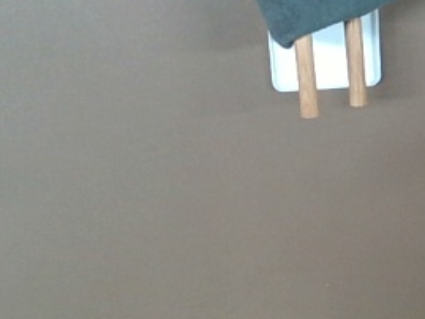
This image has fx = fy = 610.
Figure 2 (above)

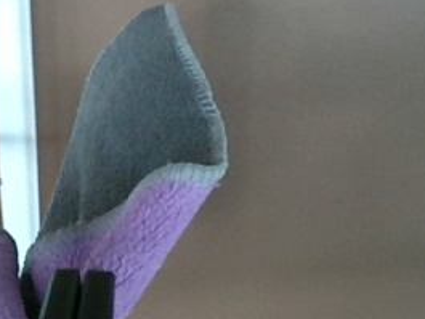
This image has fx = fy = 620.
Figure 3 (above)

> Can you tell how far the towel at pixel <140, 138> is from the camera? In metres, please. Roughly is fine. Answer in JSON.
{"value_m": 0.21}
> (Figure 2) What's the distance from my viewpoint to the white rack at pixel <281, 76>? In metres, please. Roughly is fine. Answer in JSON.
{"value_m": 0.59}
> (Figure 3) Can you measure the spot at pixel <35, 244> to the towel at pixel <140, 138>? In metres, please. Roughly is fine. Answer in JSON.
{"value_m": 0.05}
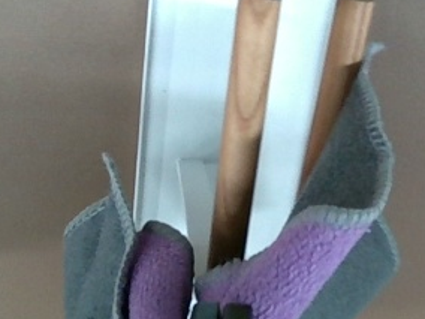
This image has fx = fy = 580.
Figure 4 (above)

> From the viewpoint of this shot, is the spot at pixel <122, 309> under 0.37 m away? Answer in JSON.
{"value": true}
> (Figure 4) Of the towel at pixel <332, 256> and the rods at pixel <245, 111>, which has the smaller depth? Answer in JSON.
{"value": "towel"}
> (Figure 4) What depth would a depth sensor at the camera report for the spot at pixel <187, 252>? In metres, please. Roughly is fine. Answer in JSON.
{"value_m": 0.19}
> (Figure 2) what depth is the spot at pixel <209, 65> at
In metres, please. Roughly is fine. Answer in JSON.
{"value_m": 0.61}
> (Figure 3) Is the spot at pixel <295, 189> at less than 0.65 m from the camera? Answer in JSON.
{"value": true}
